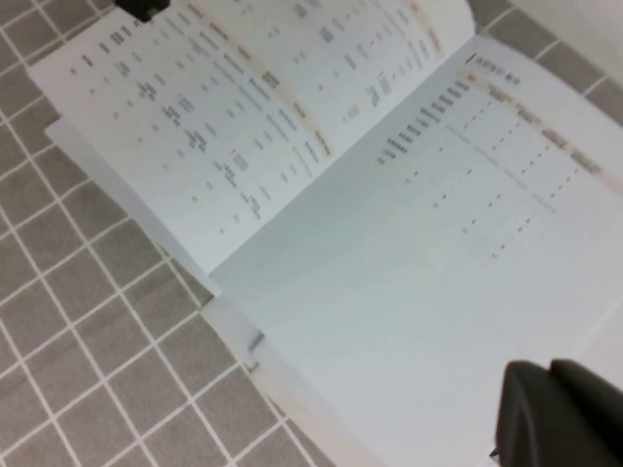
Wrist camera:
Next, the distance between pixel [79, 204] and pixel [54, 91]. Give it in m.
0.08 metres.
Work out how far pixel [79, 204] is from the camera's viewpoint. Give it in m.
0.44 metres.
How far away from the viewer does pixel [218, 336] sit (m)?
0.40 metres.
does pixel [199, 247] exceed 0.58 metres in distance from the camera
No.
